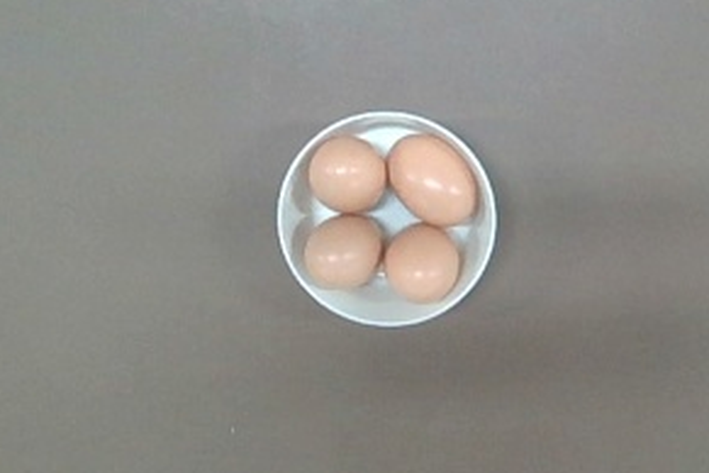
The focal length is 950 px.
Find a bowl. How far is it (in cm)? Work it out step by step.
Location: (373, 305)
Edge pixels: (278, 219), (495, 219)
Size in pixels = 495 − 278 = 217 px
Real size ≈ 12.1 cm
Distance = focal length × real size / size in pixels = 950 × 12.1 / 217 = 53.0 cm
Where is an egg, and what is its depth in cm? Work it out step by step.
Location: (432, 179)
Edge pixels: (405, 139), (459, 221)
Size in pixels = √((459 − 405)² + (221 − 139)²) = 98 px
Real size ≈ 5.3 cm
Distance = focal length × real size / size in pixels = 950 × 5.3 / 98 = 51.4 cm
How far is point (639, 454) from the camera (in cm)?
58.2
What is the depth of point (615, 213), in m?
0.559
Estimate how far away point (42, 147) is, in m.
0.557
